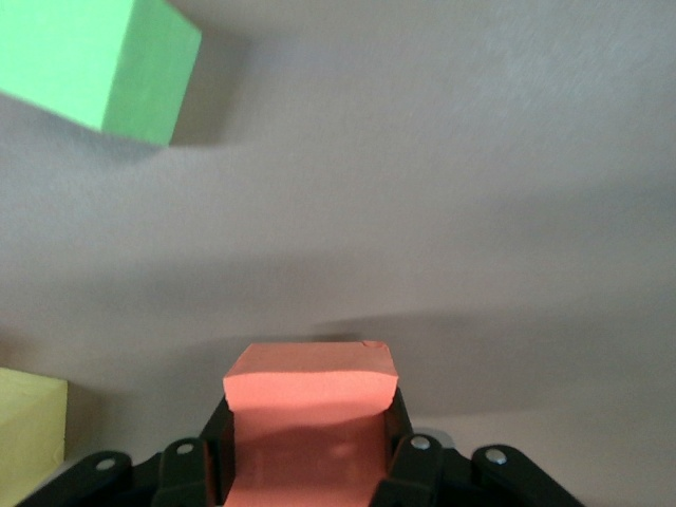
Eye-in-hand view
(1) Is the red block at <312, 407> more remote from the camera than the spot at pixel <205, 370>?
Solution: no
(2) What is the depth value of the spot at pixel <82, 70> in inches? Round it. Leave out the unit.
Solution: 6
(3) What's the z-distance of the spot at pixel <23, 31> from the camera in inches? Round it. Leave out the unit.
Solution: 6
(4) Is the camera closer to the spot at pixel <63, 44> than to the spot at pixel <231, 70>?
Solution: yes
(5) So how far away from us is the spot at pixel <653, 377> in this picture in inches? Round it. Leave out the unit.
Solution: 9
(6) Find the depth of the spot at pixel <341, 18>. I need it in inches. Round it. Leave out the unit.
Solution: 8
